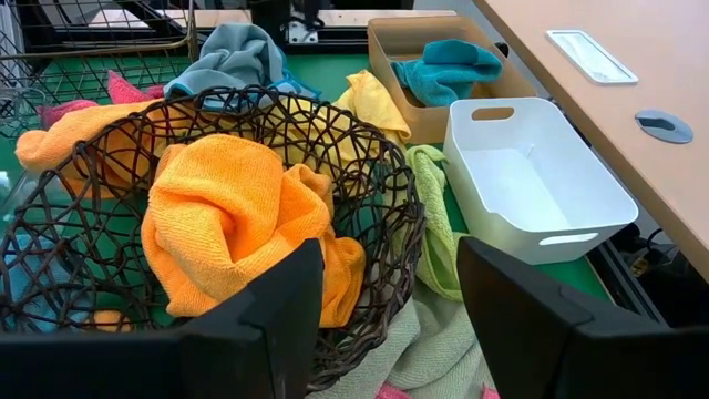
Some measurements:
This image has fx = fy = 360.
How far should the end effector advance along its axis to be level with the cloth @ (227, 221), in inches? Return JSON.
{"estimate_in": 5.1}

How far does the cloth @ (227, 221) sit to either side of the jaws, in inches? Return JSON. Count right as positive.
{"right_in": -3.8}

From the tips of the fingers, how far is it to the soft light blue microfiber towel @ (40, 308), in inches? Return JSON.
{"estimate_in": 11.2}

